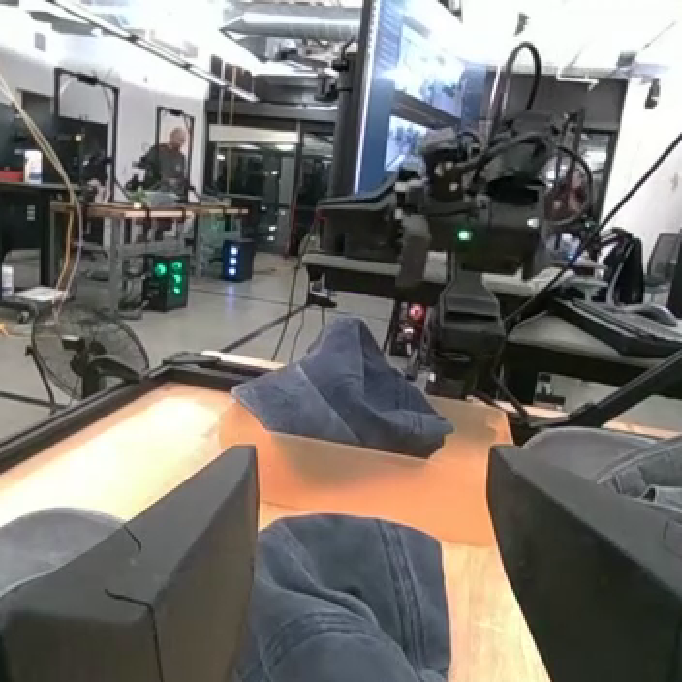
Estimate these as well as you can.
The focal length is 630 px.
What forward distance along the approach axis separates the fingertips from the grey hat near x=338, y=398? Use millimetres. No need to be exact. Just the number.
364
